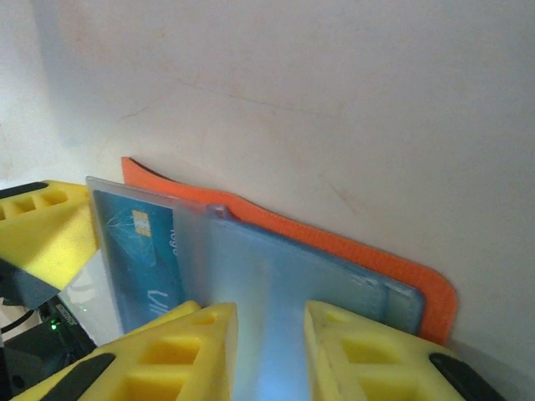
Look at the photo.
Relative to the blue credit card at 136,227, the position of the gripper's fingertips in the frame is lower.
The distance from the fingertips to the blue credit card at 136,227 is 7.8cm.
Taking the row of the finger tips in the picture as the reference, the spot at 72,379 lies below it.
